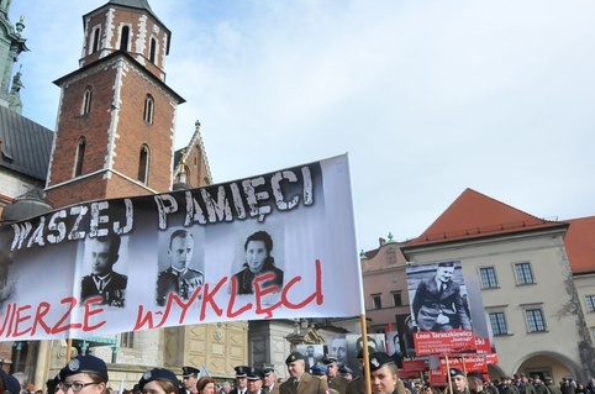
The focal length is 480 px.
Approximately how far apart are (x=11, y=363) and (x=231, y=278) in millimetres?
17861

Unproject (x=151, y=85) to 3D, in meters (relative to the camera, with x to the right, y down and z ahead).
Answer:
(-8.52, -6.46, 27.59)

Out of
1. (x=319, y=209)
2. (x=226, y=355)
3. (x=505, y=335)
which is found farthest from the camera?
(x=505, y=335)

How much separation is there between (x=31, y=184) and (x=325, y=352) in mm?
20383

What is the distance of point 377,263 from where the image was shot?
5000 centimetres

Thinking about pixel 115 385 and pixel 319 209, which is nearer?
pixel 319 209

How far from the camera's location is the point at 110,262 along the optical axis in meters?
6.71

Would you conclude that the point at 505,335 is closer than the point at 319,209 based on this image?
No

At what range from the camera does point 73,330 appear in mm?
6378

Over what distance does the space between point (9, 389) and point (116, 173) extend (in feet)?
65.4

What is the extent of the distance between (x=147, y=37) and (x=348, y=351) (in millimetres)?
24055

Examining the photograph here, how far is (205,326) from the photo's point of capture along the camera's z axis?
2442 centimetres

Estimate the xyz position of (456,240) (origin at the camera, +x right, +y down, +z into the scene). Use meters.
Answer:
(11.71, 3.22, 36.76)

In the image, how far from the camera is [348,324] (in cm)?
4653

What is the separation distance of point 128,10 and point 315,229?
2798 cm

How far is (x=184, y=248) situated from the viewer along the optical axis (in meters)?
6.38

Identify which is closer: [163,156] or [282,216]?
[282,216]

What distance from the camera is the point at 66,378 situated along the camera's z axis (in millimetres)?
3171

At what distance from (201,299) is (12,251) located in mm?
3699

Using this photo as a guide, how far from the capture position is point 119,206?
7.00 meters

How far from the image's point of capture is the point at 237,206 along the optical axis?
20.4 feet

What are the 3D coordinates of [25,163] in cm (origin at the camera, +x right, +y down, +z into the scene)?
(-1743, -213, 2978)

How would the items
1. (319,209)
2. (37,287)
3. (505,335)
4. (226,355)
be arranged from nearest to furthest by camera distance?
1. (319,209)
2. (37,287)
3. (226,355)
4. (505,335)
